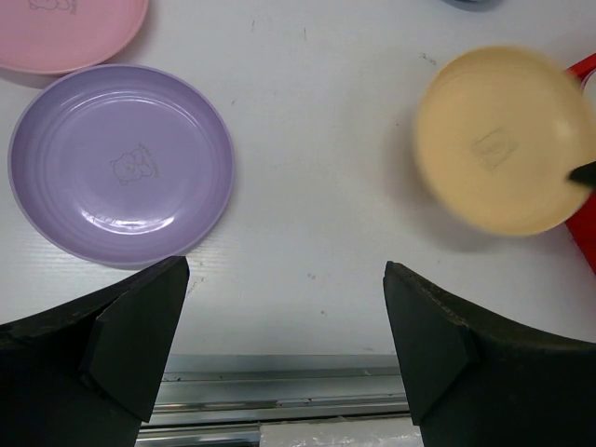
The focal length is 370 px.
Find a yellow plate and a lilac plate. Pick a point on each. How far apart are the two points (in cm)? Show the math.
Yellow plate: at (506, 121), depth ≈ 38.7 cm
Lilac plate: at (121, 154), depth ≈ 36.1 cm
Gap across the image ≈ 39.9 cm
Depth gap = 38.7 − 36.1 = 2.6 cm
Straight-line distance = √(gap across the image² + depth gap²) = √(39.9² + 2.6²) = 40.0 cm
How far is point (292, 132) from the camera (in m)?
0.418
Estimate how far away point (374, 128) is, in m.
0.448
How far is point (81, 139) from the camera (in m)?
0.351
